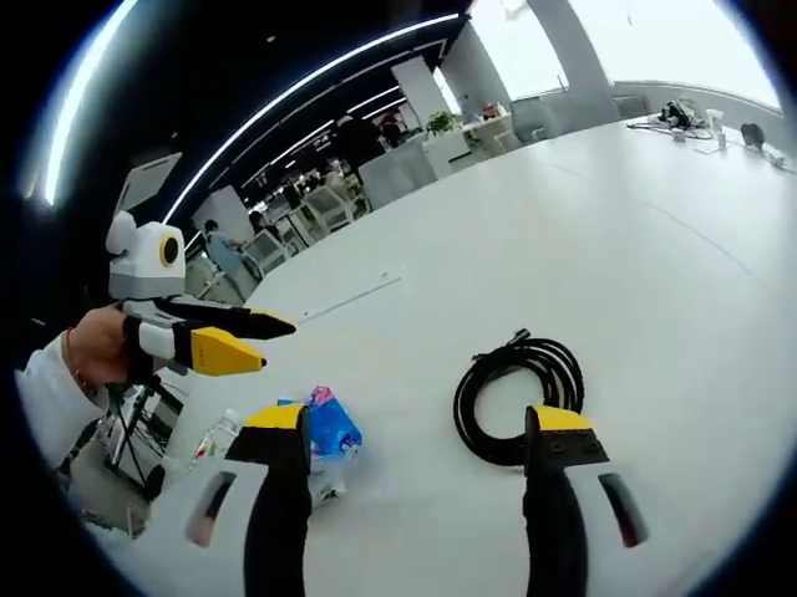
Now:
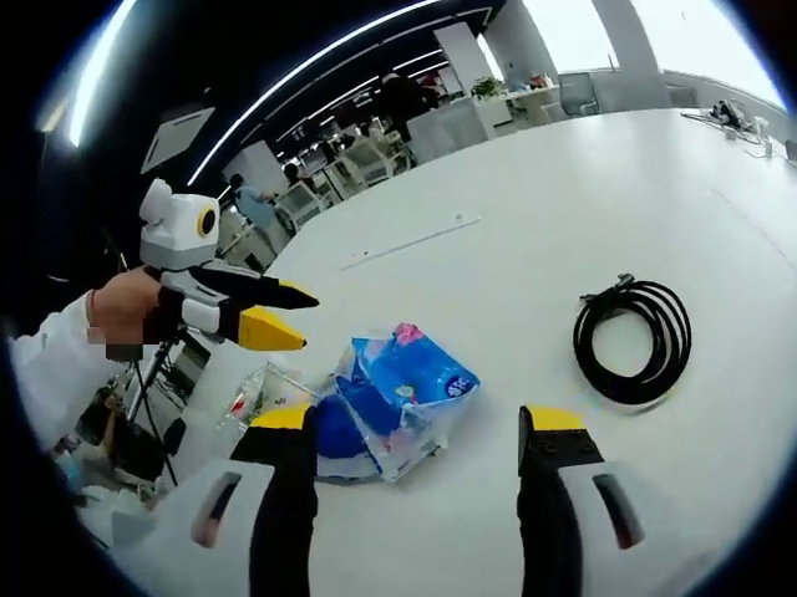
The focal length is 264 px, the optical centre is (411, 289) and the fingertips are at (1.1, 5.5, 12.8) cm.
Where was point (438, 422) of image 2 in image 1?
[329, 471]
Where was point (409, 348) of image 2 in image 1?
[321, 408]
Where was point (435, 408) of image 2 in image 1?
[328, 460]
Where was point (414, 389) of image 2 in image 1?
[316, 444]
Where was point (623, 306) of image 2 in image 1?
[517, 363]
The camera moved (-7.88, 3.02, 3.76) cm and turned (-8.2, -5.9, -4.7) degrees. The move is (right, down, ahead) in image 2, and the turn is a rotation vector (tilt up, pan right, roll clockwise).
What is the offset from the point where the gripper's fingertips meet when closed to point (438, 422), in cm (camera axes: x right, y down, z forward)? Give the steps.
Match in image 1: (329, 471)
Lens distortion: too large to triangulate
Depth by eye ≈ 16.0 cm
Right of the camera ≈ 1.8 cm
Down from the camera ≈ 8.9 cm
From the fingertips = (right, down, depth) - fingertips = (1.8, 8.9, 16.0) - (1.1, 5.5, 12.8) = (0.7, 3.4, 3.2) cm
If I closed now, would that point be between the fingertips? no
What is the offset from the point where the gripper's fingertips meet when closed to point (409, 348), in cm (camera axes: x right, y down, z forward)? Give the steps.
Match in image 1: (321, 408)
Lens distortion: too large to triangulate
Depth by eye ≈ 24.5 cm
Right of the camera = (x - centre x) · depth / focal length = (409 - 411) · 24.5 / 264 = -0.2 cm
Down from the camera = (y - centre y) · depth / focal length = (348 - 289) · 24.5 / 264 = 5.5 cm
From the fingertips = (right, down, depth) - fingertips = (-0.2, 5.5, 24.5) - (1.1, 5.5, 12.8) = (-1.3, 0.0, 11.7) cm
If I closed now, would that point be between the fingertips? no
